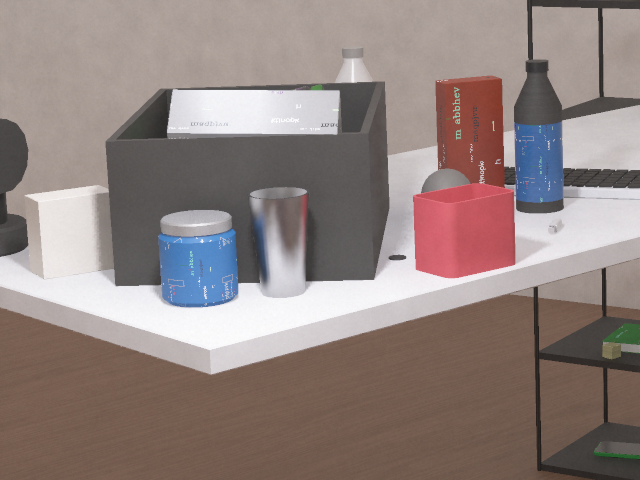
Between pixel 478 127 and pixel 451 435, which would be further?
pixel 451 435

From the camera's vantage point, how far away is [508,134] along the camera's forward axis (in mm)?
3173

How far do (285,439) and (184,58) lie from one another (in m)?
1.791

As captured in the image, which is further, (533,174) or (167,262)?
(533,174)

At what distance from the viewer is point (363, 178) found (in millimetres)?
2253

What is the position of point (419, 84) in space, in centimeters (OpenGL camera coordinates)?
(25.8, 40.3, -516.2)

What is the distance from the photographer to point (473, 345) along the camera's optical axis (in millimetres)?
4689

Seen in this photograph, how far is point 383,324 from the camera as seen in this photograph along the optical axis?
2183 mm

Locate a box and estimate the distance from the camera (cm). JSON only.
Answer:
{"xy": [69, 231], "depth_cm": 235.5}

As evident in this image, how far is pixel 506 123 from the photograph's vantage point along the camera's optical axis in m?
5.040

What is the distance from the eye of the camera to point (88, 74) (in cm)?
579.2

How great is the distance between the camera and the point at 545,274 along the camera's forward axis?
2.340 m

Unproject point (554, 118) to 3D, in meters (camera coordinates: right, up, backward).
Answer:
(0.302, 0.156, -2.565)

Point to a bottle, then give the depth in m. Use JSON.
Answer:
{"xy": [538, 143], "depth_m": 2.566}

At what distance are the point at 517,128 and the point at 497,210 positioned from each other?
12.40 inches

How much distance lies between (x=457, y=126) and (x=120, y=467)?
1.579 m

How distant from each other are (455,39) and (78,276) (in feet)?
9.316

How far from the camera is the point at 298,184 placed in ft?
7.417

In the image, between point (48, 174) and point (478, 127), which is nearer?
point (478, 127)
